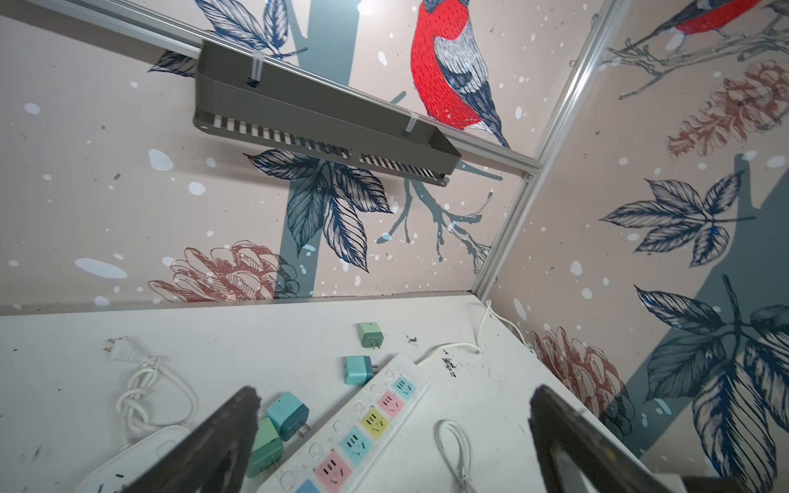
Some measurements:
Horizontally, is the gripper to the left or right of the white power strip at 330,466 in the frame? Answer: Right
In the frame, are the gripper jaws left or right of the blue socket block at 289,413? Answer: Right
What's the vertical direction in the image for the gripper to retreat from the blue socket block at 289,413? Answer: Up
